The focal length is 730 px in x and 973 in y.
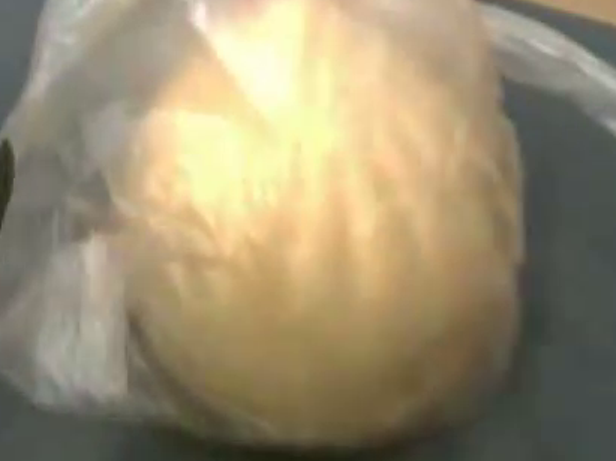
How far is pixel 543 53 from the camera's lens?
241mm

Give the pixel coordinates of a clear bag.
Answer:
[282, 213]

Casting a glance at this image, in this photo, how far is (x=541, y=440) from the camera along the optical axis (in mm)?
152

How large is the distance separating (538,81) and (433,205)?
0.405 feet

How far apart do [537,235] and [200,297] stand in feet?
0.33

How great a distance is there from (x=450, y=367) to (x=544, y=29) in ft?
0.47

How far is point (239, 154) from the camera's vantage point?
0.412ft

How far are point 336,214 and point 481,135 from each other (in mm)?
30

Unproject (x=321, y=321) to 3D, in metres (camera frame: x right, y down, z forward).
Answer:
(0.002, 0.012, 0.129)

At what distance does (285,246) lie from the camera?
12.5 centimetres

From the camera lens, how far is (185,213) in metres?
0.13

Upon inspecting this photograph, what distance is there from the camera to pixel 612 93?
23.0 centimetres

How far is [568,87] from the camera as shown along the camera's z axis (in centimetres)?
23.3

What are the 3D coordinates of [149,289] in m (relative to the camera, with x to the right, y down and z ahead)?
(-0.029, 0.008, 0.132)

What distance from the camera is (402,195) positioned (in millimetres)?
127
